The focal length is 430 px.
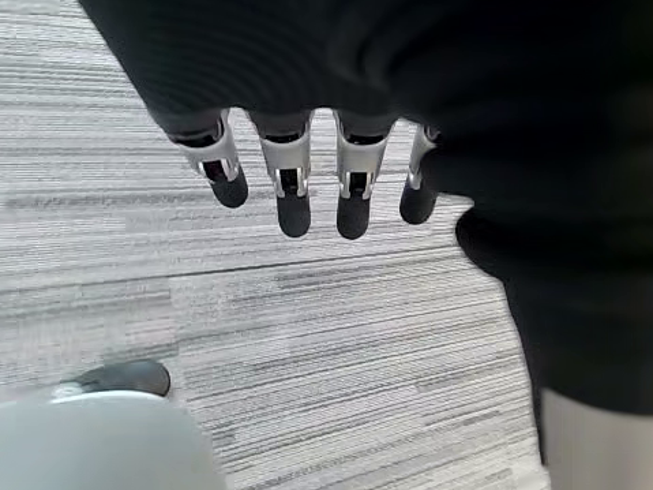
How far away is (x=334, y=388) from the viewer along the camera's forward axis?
553mm

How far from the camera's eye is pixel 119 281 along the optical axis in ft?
1.57

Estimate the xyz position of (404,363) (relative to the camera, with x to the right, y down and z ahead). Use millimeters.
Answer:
(112, 172, 600)

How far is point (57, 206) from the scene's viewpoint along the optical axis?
0.47m

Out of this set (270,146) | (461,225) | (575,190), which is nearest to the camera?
(575,190)

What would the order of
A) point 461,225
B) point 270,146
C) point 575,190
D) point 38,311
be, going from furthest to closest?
point 38,311 > point 270,146 > point 461,225 > point 575,190

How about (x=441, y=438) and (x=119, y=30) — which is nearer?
(x=119, y=30)

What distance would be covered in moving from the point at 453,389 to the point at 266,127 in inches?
24.01

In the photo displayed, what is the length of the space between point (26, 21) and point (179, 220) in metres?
0.26

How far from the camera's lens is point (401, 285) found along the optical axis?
61.7 cm

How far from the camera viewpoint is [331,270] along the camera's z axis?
57.3 cm

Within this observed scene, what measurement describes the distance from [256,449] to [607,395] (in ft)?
1.67

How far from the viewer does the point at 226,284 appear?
0.51 metres

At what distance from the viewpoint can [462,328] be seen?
0.65 meters

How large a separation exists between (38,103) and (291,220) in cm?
43.5

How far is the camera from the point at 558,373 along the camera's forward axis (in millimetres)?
69

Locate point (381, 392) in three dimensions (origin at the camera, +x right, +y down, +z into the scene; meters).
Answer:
(0.076, 0.207, 0.579)

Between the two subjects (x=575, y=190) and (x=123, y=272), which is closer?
(x=575, y=190)

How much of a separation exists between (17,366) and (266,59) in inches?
19.48

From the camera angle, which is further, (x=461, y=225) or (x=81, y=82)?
(x=81, y=82)

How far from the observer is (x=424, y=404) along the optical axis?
605 mm

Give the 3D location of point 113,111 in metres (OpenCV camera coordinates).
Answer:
(-0.245, -0.153, 0.510)

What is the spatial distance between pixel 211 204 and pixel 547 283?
49.5cm
